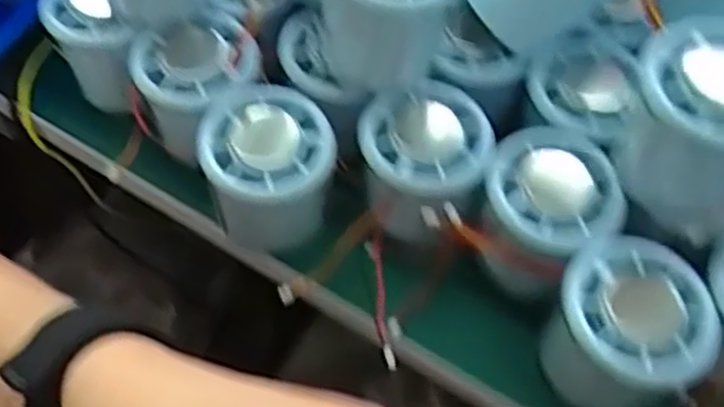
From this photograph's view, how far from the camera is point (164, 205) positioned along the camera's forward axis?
386mm

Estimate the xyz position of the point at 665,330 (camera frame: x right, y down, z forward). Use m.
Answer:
(0.113, 0.048, 0.282)

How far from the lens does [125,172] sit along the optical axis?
384 millimetres

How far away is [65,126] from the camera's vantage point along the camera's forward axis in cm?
39.5

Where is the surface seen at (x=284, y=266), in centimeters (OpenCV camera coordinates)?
(-3.7, 3.0, 35.9)

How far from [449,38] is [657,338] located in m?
0.16

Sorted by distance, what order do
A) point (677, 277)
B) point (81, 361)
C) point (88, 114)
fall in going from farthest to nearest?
point (88, 114), point (677, 277), point (81, 361)

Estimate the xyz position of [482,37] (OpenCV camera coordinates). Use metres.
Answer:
(0.055, -0.076, 0.345)

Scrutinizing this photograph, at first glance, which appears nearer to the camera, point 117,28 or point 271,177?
point 271,177

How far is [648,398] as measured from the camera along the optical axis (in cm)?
31.4

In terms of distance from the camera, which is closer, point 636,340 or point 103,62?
point 636,340

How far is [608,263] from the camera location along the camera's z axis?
30.2 cm

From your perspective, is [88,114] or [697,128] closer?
[697,128]

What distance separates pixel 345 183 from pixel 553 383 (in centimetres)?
13.2

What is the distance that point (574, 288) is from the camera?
0.947 feet

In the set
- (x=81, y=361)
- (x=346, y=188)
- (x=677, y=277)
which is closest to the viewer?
(x=81, y=361)

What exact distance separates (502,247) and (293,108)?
10.9 centimetres

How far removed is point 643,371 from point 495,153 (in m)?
0.11

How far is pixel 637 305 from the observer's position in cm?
29.0

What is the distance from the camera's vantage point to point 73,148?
405 millimetres

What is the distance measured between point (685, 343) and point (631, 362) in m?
0.02

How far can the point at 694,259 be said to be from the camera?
0.30 metres

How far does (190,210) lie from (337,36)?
0.11 m
